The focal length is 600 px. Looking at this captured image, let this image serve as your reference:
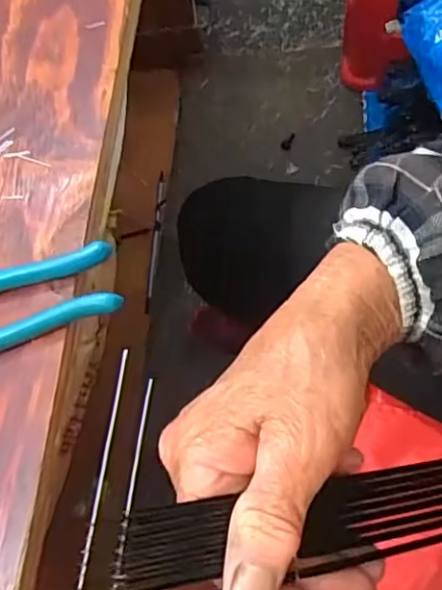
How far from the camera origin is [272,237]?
23.23 inches

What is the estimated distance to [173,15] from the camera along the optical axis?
47.69 inches

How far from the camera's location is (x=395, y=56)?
1.06 m

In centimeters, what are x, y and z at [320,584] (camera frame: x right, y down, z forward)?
(3.9, 10.9, 23.3)

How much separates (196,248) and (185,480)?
400 mm

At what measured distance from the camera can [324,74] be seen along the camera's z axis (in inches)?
47.79

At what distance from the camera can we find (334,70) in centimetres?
121.3

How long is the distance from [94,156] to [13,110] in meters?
0.06

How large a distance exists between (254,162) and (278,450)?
3.455 feet

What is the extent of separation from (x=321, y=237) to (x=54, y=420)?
0.34m

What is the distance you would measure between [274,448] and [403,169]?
131mm

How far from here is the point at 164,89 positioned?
122.6cm

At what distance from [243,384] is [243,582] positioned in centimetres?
6.5

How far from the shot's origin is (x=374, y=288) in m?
0.25

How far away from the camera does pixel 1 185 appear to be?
35.3cm

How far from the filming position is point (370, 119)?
1132 mm

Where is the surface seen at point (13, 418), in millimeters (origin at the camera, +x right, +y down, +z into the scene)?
(-97, 58, 315)

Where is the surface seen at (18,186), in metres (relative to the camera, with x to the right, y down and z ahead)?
(-0.110, -0.063, 0.351)
